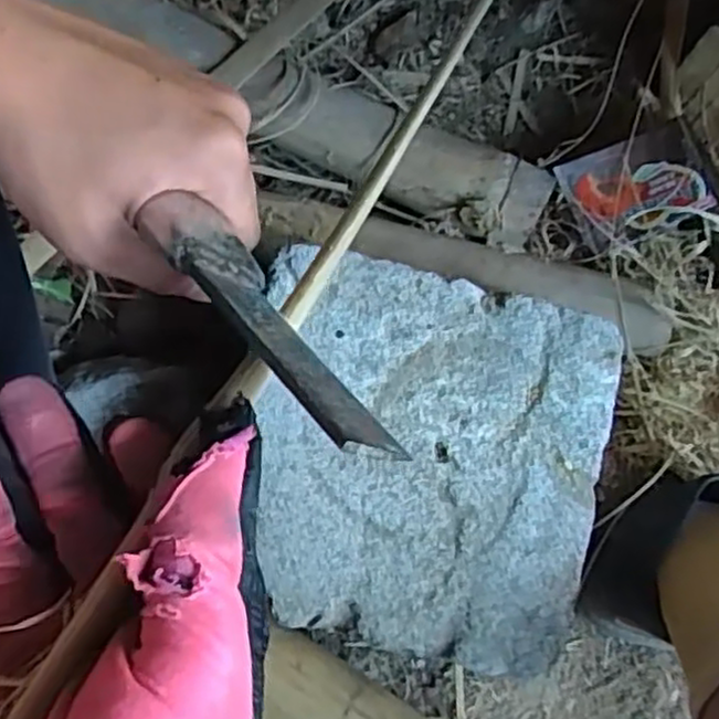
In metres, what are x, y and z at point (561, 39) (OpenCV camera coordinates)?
(0.144, -0.229, 0.579)

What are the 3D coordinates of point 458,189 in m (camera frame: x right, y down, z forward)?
(0.060, -0.103, 0.490)

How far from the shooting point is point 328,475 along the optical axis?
0.400 meters

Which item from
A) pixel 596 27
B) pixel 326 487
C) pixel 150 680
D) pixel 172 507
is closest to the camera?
pixel 150 680

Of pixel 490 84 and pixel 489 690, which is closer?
pixel 489 690

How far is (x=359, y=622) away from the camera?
396mm

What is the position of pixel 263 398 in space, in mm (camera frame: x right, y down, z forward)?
(-48, 19, 397)

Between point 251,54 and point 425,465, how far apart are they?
0.276 metres

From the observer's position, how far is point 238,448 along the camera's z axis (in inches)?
9.01

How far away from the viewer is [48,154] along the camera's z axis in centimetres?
26.8

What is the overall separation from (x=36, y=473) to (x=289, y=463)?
0.163 metres

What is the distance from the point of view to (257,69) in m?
0.493

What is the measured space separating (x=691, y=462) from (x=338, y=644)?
0.768ft

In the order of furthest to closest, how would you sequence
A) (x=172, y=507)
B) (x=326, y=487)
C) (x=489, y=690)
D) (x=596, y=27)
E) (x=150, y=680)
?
(x=596, y=27)
(x=489, y=690)
(x=326, y=487)
(x=172, y=507)
(x=150, y=680)

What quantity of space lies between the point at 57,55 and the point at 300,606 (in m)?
0.265

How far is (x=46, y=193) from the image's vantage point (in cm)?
27.4

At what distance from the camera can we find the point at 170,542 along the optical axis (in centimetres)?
21.3

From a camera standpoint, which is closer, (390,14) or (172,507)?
(172,507)

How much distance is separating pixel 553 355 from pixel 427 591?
0.453 ft

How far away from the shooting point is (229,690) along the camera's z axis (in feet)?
0.645

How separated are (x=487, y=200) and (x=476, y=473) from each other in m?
0.172

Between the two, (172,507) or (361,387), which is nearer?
(172,507)

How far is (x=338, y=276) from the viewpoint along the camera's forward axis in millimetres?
413
